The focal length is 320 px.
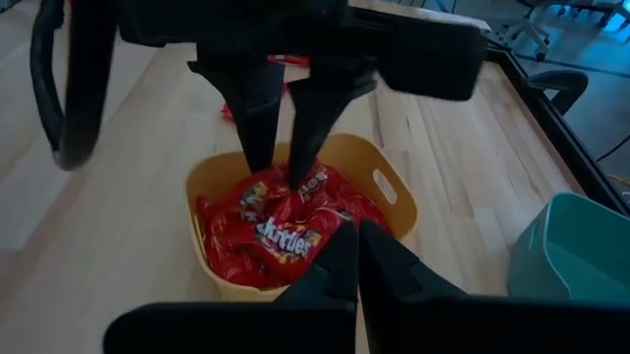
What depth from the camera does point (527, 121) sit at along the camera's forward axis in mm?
445

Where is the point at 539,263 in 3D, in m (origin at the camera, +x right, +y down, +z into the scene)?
(0.160, 0.061, 0.229)

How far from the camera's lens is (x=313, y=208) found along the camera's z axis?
0.782 ft

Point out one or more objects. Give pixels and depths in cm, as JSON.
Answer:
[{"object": "yellow-orange plastic bin", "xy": [396, 208], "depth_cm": 24.6}]

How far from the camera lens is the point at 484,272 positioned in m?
0.28

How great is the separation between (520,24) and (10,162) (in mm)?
3921

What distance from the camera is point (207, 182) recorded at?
0.24 m

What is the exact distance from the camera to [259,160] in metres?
0.20

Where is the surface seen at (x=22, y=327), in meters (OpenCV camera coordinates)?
(-0.181, 0.091, 0.195)

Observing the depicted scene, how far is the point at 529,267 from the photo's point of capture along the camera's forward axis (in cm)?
24.3

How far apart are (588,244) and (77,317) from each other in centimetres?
40.8

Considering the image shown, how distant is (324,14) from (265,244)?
0.14 m

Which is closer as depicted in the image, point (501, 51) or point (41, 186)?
point (41, 186)

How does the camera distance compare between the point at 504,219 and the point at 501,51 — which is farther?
the point at 501,51

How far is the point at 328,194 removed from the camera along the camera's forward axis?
0.26 metres

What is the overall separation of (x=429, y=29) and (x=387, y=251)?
3.59 inches

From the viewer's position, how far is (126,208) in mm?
258

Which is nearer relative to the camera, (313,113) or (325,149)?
(313,113)
